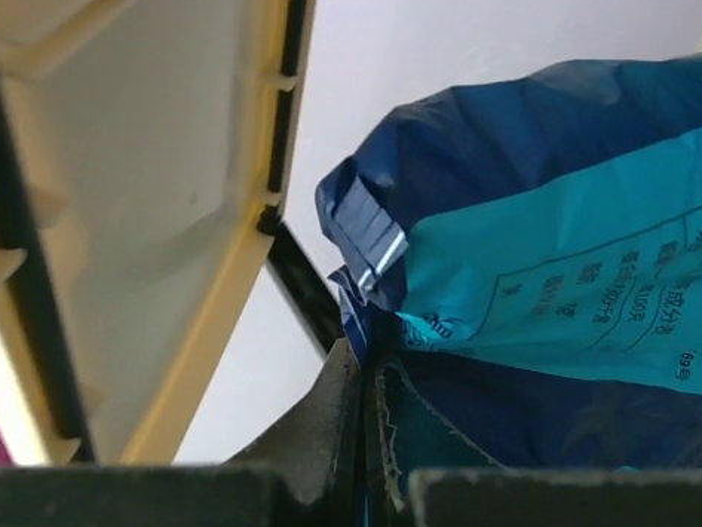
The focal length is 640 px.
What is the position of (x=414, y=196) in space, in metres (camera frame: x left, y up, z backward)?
(-0.011, 0.012, -0.113)

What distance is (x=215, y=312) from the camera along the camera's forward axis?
35.9 cm

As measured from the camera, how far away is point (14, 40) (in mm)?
115

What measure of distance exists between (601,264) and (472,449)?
63 mm

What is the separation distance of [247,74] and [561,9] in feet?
1.364

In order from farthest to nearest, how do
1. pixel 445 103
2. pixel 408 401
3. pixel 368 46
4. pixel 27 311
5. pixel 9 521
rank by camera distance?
pixel 368 46, pixel 27 311, pixel 445 103, pixel 408 401, pixel 9 521

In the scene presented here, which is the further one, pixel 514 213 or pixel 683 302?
pixel 683 302

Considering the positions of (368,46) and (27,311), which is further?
(368,46)

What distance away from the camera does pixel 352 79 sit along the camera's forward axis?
2.024 feet

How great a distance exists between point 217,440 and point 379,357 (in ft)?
1.828

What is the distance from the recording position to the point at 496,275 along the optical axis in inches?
4.72

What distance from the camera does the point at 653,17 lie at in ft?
1.969

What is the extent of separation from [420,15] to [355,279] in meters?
0.550

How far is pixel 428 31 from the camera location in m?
0.611

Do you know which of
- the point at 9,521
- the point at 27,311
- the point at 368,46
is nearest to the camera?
the point at 9,521

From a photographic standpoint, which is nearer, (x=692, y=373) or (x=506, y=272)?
(x=506, y=272)

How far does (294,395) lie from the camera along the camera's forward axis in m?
0.635

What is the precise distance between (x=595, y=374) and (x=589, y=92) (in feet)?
0.204

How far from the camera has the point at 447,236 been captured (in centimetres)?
11.3

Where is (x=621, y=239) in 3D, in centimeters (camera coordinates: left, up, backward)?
(-5.5, 0.5, -12.9)

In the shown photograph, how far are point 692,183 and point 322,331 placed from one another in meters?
0.263

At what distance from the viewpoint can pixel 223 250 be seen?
0.365 meters

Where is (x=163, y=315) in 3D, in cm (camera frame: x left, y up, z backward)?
(8.1, -2.3, -28.0)
